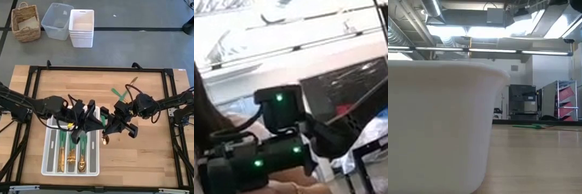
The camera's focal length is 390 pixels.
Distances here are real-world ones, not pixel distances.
Question: How far would I have to move to get from point (283, 44) to point (239, 57) in a straight line? Reply in plain English.
Answer: Looks like 1.3 ft.

Question: How far would I have to move to get from point (217, 39) to point (257, 11) in a straight line? Reply in plain English.
Answer: Looks like 1.4 ft.

Question: How far would I have to move to get from point (194, 3) to point (296, 14) in a straight line? Reply in plain English.
Answer: Looks like 2.8 ft.

Question: At what distance from the camera does point (217, 39) appear? Reply in plain English.
Answer: Point (217, 39) sits about 12.1 ft away.

Question: Quick one: depth of point (265, 52)? Reply in plain English.
Answer: It's 12.2 ft away.

Question: Where along the depth axis is point (296, 14), counting from the camera? Reply in plain English.
Answer: I'd estimate 12.3 ft.

Question: What's the z-distance of point (257, 11) from the camera? Reply in plain English.
Answer: Looks like 12.2 ft.

Question: What is the depth value of point (239, 57)? Reply in plain English.
Answer: I'd say 12.2 ft.

